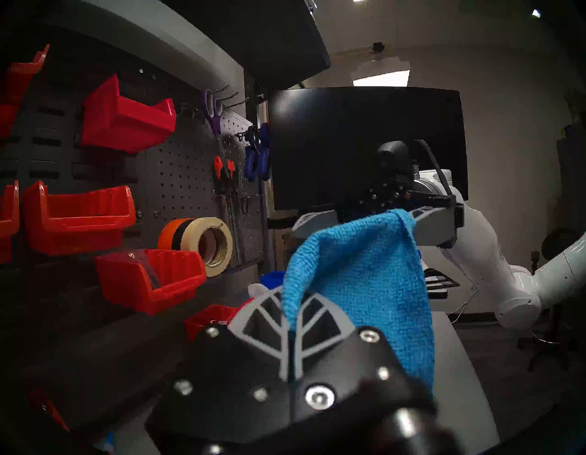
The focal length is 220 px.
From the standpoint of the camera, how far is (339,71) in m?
1.915

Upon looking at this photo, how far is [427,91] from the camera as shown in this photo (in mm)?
600

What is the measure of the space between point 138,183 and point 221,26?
19.56 inches

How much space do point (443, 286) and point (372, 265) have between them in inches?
40.34

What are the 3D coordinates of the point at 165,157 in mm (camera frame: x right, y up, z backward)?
(-279, 156, -463)

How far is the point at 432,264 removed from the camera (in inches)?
85.78

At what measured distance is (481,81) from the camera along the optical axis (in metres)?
1.855

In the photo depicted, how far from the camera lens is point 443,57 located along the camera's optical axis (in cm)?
197.1

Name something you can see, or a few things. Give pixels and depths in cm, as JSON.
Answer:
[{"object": "towel", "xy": [358, 285], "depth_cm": 12.5}]

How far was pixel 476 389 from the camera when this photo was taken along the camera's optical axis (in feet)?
1.121

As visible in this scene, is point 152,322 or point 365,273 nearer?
point 365,273

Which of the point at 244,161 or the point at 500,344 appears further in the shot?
the point at 500,344

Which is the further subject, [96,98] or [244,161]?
[244,161]

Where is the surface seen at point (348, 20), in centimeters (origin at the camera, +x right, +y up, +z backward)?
(55.8, 207.4, -187.4)

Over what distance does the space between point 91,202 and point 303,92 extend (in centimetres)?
59.5

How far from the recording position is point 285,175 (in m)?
0.653

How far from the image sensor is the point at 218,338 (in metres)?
0.080

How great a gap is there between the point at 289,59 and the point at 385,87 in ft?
1.090
